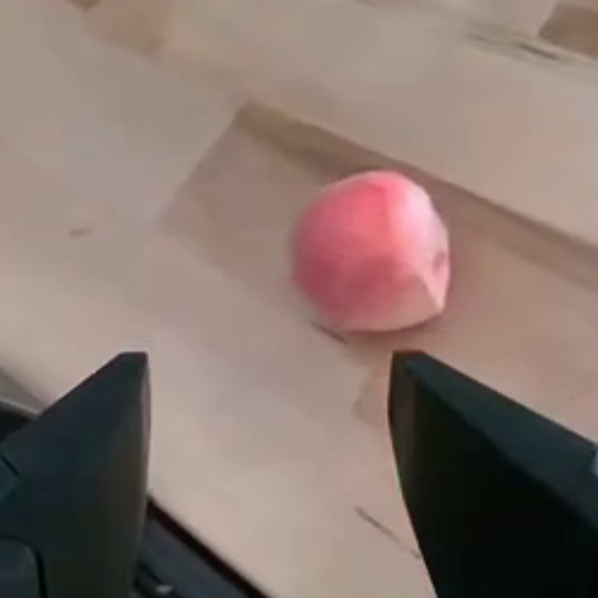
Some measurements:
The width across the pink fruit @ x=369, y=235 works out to three centimetres.
